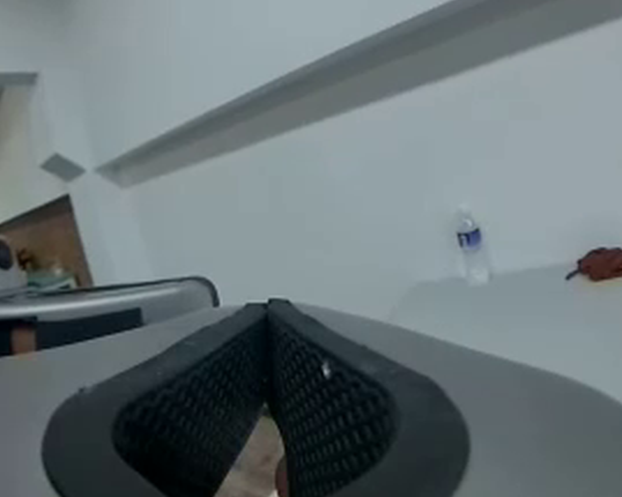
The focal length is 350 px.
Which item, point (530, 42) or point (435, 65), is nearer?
point (530, 42)

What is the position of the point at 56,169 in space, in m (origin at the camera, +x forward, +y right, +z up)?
(1.540, -1.348, 0.342)

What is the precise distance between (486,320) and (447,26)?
0.665 meters

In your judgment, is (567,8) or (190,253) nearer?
(567,8)

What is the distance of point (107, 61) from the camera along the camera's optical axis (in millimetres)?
1170

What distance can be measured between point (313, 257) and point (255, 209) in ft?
0.852

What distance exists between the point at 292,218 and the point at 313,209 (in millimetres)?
90

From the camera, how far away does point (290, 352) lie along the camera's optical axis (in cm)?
10.4

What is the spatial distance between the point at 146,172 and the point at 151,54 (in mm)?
589

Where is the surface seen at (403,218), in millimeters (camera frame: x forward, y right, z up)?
(959, 251, 75)

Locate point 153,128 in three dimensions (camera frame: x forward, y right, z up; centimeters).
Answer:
(114.5, -57.8, 42.1)

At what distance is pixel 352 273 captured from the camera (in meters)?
1.110

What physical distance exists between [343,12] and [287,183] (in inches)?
21.87

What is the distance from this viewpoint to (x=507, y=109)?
2.369 feet

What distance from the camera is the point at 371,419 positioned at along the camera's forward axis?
8.0 cm

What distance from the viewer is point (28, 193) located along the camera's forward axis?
2355 mm

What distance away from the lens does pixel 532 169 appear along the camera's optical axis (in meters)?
0.753

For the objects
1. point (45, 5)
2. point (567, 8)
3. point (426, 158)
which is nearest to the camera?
point (567, 8)

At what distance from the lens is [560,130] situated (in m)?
0.686

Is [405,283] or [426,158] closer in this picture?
[426,158]

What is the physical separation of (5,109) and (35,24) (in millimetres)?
1677

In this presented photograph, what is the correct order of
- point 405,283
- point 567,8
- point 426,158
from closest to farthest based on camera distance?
point 567,8, point 426,158, point 405,283

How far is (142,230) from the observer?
1642 millimetres
